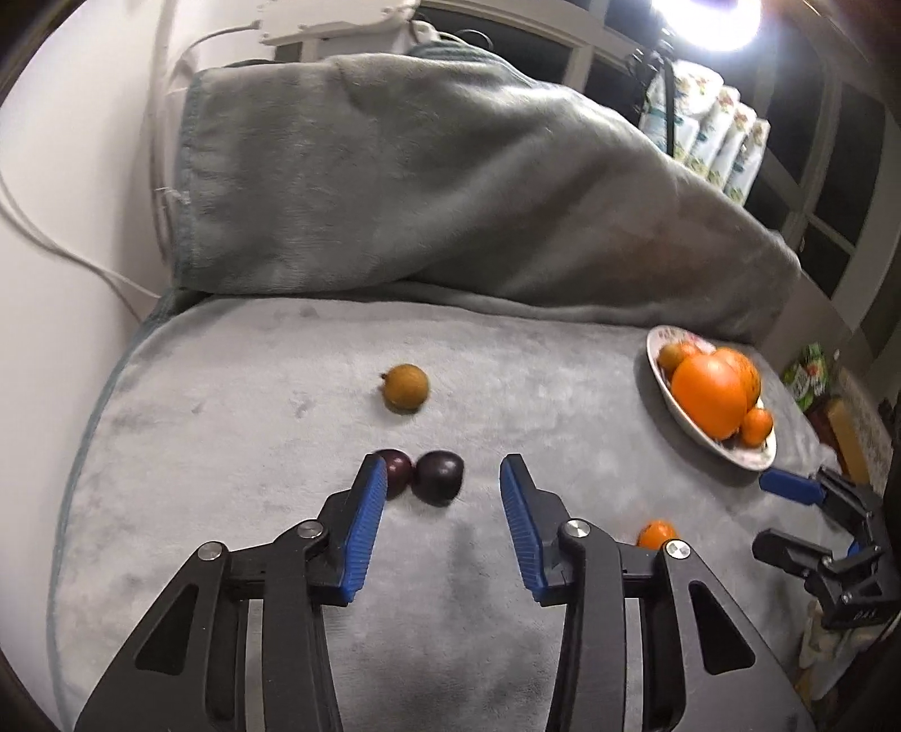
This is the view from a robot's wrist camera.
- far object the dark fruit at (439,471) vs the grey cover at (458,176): The grey cover
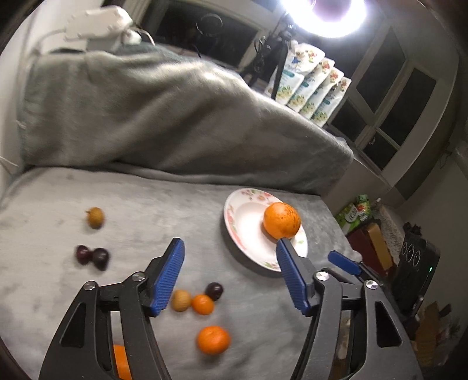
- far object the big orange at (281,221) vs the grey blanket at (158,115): The big orange
